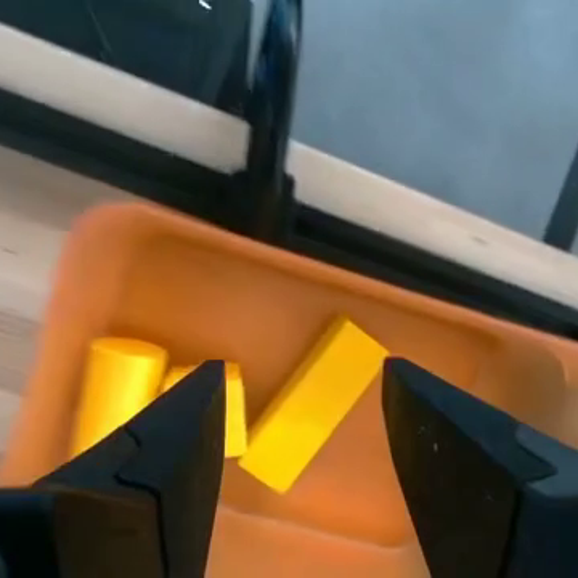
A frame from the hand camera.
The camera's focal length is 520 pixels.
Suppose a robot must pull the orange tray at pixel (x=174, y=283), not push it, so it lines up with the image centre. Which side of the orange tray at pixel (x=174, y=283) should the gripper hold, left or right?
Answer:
Right.
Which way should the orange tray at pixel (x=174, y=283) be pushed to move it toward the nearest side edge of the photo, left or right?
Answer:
Left.
